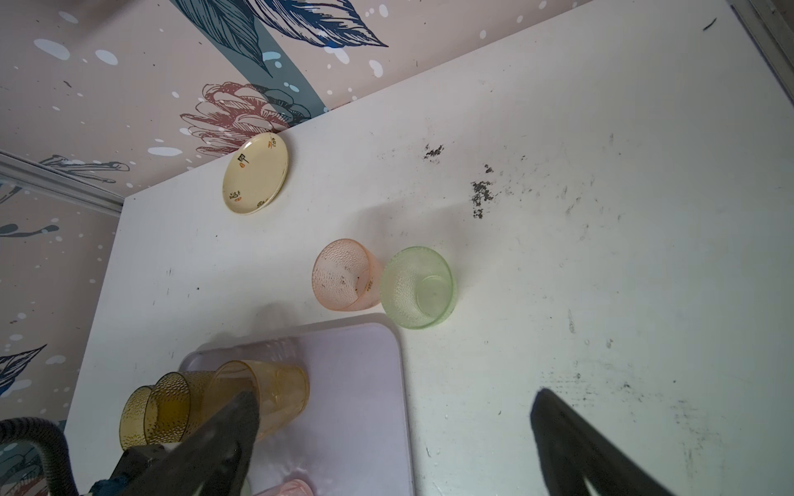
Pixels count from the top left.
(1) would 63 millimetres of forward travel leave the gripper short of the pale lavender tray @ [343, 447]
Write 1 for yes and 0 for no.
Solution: 1
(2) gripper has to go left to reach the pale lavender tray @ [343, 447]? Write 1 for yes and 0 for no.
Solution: 1
